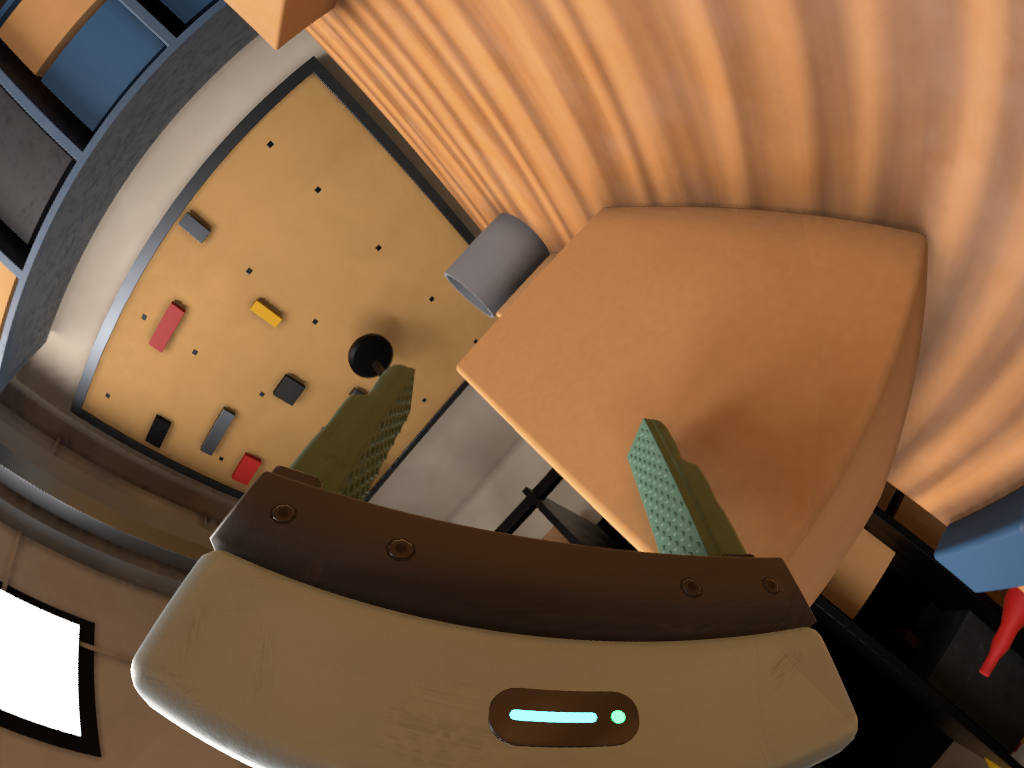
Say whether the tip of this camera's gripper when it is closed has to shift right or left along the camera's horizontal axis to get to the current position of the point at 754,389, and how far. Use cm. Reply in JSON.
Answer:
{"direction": "right", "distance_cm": 10.1}

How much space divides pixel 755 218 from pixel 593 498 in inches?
8.05

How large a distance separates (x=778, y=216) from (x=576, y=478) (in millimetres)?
206

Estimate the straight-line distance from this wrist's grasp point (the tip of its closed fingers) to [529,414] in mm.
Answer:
90

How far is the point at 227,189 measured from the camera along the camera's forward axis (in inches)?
44.57

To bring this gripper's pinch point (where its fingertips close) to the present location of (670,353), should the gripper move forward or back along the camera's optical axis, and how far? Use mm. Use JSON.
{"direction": "forward", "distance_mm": 42}

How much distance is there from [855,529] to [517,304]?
37.8cm

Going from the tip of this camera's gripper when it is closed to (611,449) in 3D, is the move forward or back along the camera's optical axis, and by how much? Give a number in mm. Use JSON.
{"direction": "forward", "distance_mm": 32}

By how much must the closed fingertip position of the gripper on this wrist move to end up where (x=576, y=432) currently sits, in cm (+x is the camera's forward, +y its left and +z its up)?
(5.5, -2.9, -1.4)

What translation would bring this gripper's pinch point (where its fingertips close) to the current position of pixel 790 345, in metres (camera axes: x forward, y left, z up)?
(-0.006, -0.121, 0.030)

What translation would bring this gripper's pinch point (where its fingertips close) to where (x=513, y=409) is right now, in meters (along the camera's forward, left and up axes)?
(0.103, 0.005, -0.004)

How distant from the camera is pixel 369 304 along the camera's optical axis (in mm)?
1757

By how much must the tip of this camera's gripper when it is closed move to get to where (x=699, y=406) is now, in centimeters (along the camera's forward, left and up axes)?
(1.2, -8.0, 0.2)

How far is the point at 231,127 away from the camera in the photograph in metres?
1.051

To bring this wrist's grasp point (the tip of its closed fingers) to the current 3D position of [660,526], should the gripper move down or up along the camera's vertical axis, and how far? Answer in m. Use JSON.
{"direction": "down", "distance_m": 0.033}

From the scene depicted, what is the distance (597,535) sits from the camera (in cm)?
186.3

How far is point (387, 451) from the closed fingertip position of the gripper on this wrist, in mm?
56

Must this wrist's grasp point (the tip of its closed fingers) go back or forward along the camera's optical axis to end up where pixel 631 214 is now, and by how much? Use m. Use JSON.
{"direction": "forward", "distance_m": 0.159}

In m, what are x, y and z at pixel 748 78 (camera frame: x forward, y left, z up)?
(0.134, -0.125, 0.161)

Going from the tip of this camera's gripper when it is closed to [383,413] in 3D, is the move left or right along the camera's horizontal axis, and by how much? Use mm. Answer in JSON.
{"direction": "left", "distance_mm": 44}
